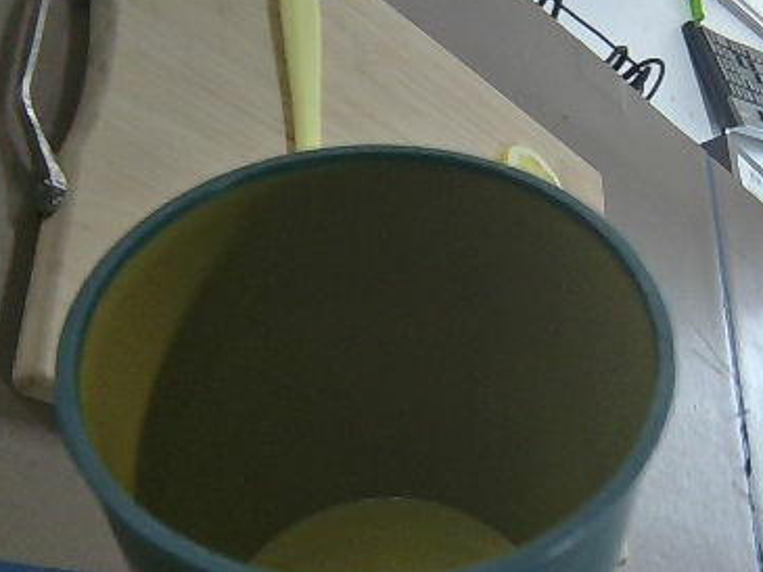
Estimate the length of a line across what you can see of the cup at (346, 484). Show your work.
Real size ≈ 5.9 cm
Endpoints: (90, 484), (632, 484)
Apparent size = 632 - 90 = 542 px
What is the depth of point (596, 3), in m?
0.954
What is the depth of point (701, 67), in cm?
115.6
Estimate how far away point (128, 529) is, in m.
0.103
